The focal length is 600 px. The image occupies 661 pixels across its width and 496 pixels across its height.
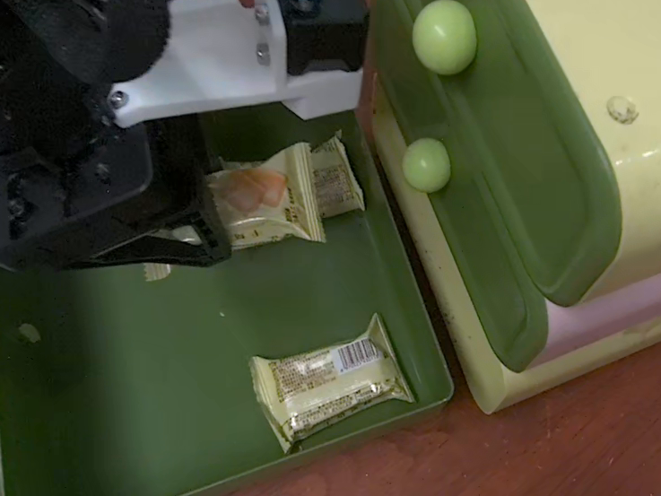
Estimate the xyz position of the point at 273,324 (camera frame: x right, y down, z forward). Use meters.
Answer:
(-0.028, 0.042, 0.366)

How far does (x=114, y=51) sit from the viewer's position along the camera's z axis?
0.587 ft

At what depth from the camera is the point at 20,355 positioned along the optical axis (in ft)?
1.046

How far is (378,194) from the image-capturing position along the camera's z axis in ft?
1.213

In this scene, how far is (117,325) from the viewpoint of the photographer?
36.9cm

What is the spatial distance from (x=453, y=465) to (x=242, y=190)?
178 millimetres

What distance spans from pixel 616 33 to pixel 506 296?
110mm

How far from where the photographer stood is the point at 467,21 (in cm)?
20.8

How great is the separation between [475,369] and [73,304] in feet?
0.725

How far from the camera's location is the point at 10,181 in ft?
0.820

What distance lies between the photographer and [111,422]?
0.346 meters

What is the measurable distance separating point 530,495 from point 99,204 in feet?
0.824

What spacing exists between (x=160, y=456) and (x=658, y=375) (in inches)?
11.53

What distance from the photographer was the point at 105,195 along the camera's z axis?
23.9 cm

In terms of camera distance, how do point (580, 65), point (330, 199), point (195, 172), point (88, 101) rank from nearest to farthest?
point (580, 65)
point (88, 101)
point (195, 172)
point (330, 199)

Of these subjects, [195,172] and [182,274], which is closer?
[195,172]

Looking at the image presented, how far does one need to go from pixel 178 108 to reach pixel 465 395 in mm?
215

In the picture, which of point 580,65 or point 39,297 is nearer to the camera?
point 580,65

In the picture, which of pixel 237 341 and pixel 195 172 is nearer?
pixel 195 172

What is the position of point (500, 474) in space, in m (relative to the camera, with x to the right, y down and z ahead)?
(0.097, 0.120, 0.326)

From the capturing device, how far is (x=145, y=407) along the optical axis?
34.9 centimetres

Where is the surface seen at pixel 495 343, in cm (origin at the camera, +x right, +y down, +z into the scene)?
(7.8, 4.2, 27.2)

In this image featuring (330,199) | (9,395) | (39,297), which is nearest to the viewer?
(9,395)
